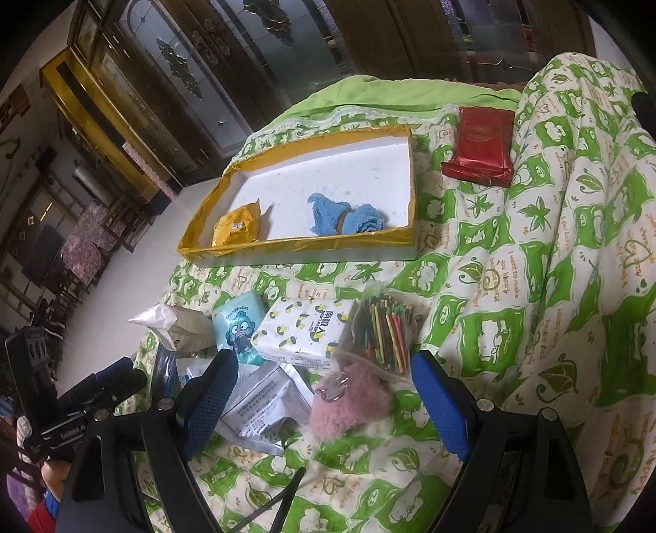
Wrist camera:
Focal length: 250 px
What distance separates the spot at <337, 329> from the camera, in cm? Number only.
17.1
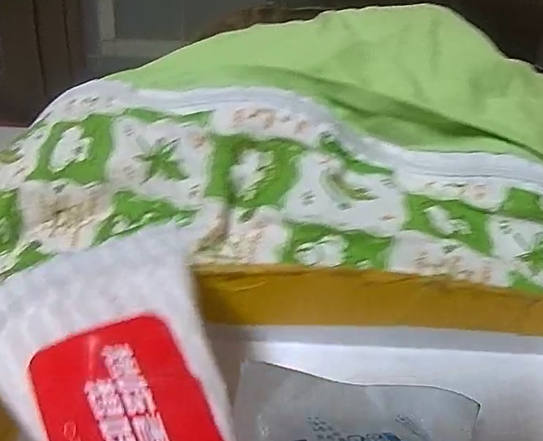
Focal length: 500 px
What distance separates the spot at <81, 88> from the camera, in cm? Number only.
25.8
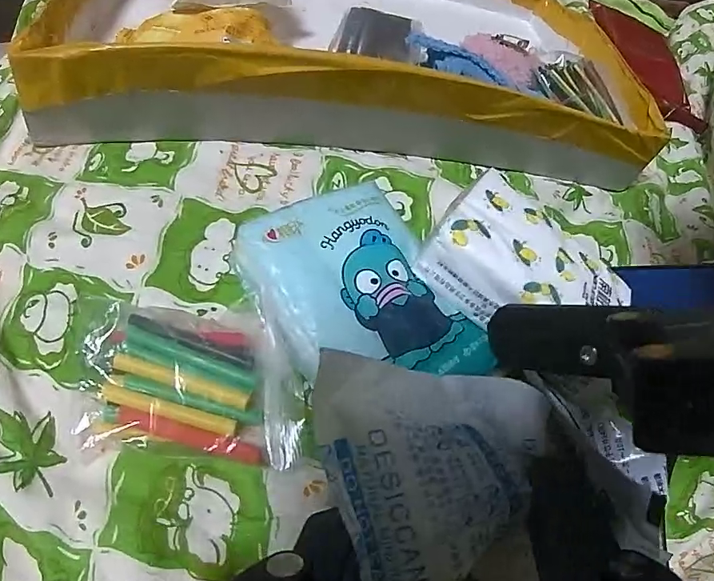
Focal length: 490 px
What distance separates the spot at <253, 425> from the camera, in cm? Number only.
12.5
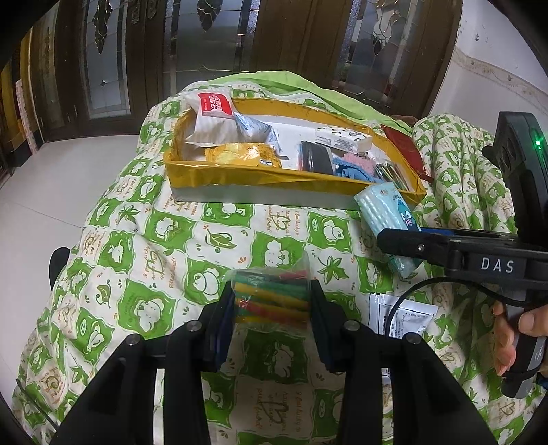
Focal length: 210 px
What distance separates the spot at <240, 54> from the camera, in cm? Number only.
76.9
